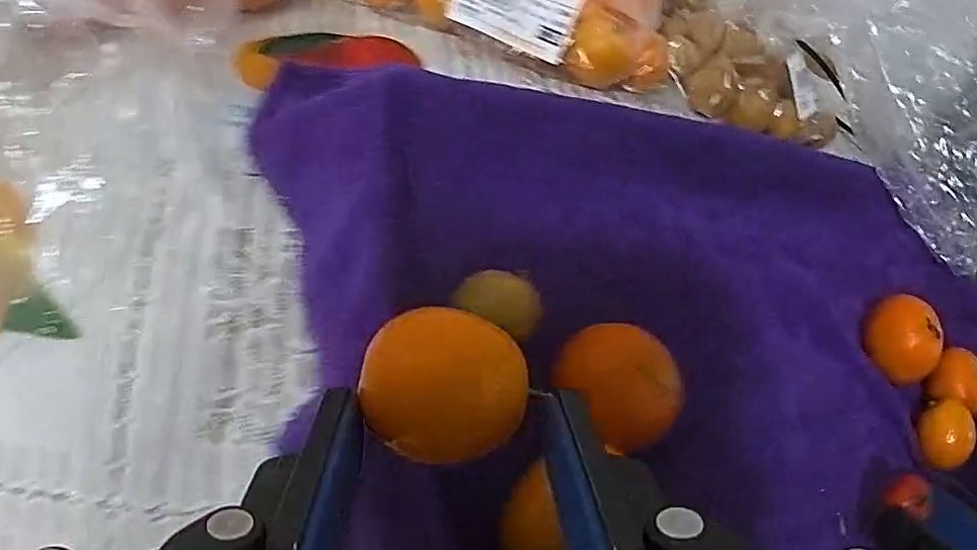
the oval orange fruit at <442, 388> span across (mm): 31
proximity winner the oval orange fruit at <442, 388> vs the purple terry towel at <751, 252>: oval orange fruit
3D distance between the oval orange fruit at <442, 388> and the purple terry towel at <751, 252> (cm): 21
